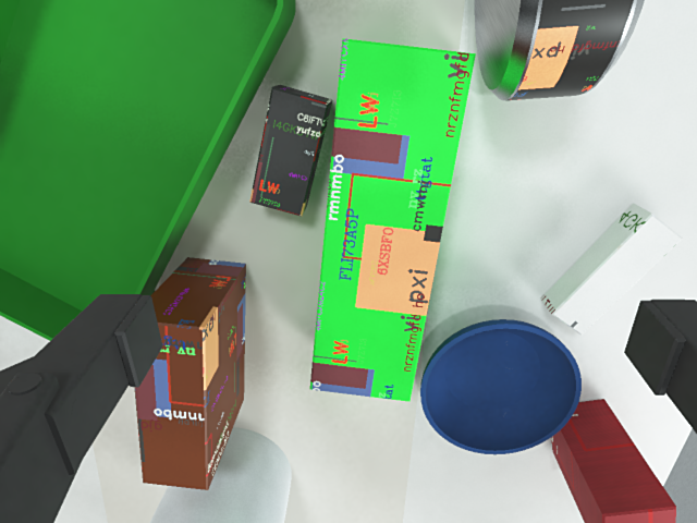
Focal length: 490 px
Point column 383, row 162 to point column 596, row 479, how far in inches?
7 inches

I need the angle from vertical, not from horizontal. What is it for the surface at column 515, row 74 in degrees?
26°

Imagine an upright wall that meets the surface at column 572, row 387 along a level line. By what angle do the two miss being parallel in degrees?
17°

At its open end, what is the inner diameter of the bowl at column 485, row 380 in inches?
3 inches

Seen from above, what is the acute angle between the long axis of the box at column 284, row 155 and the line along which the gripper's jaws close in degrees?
75°

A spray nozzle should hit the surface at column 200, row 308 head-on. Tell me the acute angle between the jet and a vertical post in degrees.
90°

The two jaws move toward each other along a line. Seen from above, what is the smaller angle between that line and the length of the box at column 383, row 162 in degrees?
84°

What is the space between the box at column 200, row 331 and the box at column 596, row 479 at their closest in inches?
7 inches

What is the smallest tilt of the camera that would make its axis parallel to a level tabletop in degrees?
68°

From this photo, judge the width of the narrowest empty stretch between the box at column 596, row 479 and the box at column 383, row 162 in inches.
4 inches

